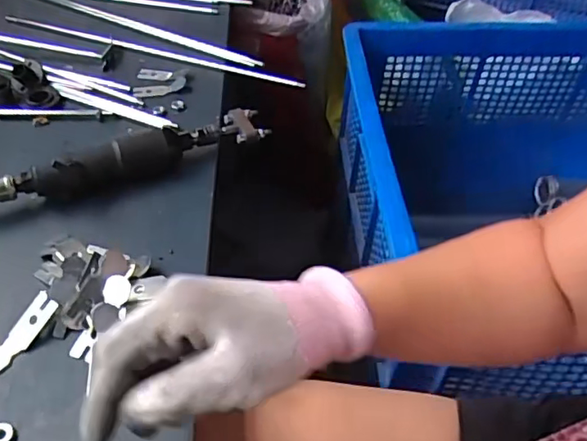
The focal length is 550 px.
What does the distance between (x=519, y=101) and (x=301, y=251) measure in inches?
19.10

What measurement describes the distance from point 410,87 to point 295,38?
0.688 feet

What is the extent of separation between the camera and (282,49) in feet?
3.05

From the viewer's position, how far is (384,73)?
934 millimetres

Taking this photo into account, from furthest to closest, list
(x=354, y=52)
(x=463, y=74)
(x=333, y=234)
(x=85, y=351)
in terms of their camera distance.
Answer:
(x=333, y=234)
(x=463, y=74)
(x=354, y=52)
(x=85, y=351)

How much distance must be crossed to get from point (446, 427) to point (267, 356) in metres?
0.25

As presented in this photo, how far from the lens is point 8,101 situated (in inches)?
22.13

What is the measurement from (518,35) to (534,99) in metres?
0.12

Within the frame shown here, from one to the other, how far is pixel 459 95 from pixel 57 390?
32.26 inches

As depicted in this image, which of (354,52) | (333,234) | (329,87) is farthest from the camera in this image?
(333,234)

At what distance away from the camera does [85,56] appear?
0.66 m

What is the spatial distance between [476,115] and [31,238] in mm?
795

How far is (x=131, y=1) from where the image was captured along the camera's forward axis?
2.651 ft

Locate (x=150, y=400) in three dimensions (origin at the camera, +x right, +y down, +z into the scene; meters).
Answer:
(-0.068, 0.083, 0.256)

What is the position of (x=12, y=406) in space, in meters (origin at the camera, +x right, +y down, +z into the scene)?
(-0.181, 0.120, 0.340)

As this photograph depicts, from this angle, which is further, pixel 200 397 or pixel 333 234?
pixel 333 234

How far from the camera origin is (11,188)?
0.45 m

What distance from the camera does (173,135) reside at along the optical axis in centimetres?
50.5

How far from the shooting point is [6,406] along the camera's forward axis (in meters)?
0.34

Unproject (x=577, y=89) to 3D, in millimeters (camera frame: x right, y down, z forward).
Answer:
(447, -216, 966)

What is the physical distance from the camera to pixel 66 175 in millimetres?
454

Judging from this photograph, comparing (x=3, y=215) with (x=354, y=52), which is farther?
(x=354, y=52)

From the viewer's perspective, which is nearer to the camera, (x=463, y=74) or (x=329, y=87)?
(x=463, y=74)
